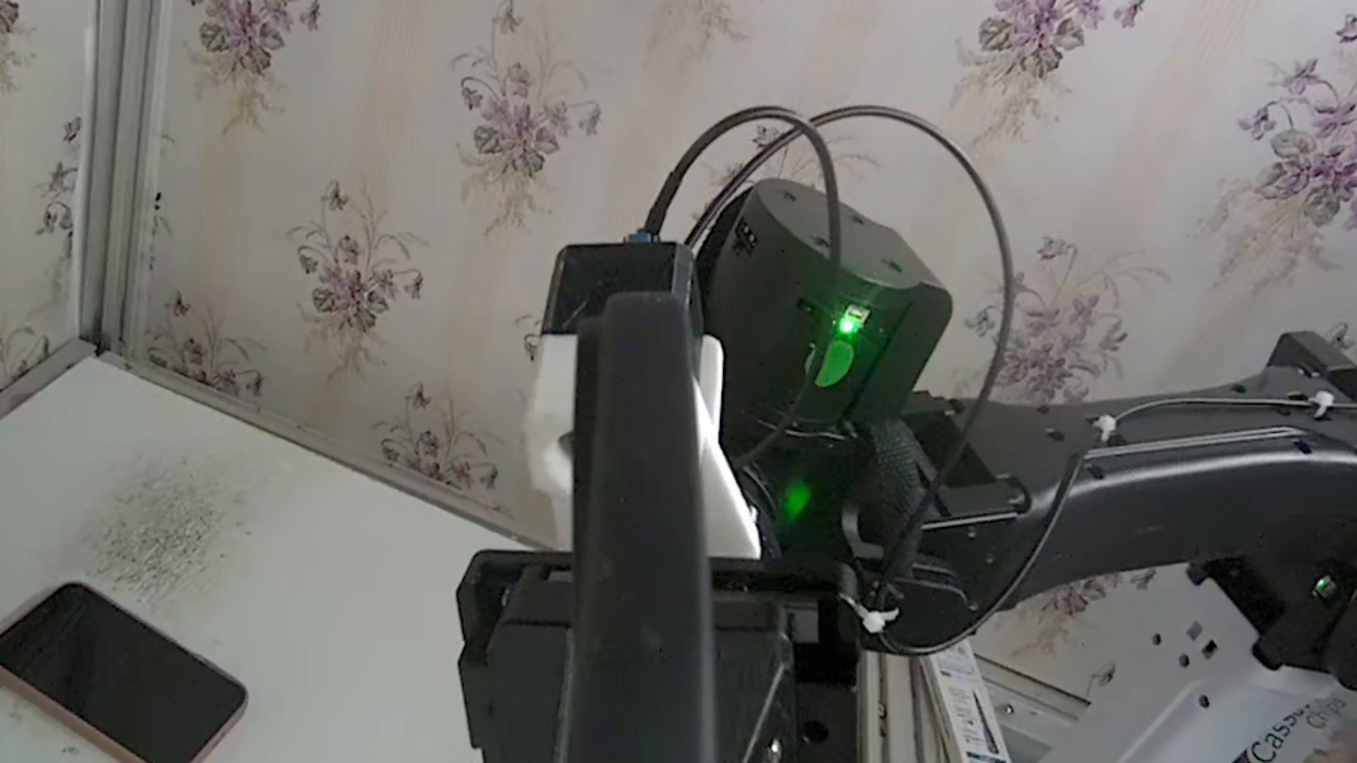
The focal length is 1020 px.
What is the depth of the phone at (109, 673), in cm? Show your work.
Actual size ≈ 15.2 cm
Opposite edges: (19, 614), (215, 744)
Apparent size = sqrt((215 - 19)^2 + (744 - 614)^2) = 235 px
Depth = focal length * actual size / apparent size = 1020 * 15.2 / 235 = 66.0 cm
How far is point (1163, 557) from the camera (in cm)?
39.8
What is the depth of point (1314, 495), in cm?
40.0
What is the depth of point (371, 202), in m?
0.86
